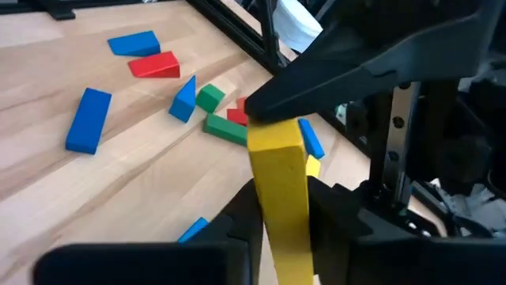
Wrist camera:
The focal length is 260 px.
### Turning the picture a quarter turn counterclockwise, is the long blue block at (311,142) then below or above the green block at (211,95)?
Above

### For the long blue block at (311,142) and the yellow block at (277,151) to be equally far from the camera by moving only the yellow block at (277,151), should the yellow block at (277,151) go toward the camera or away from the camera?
Away from the camera

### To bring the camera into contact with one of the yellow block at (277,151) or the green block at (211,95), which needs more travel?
The green block

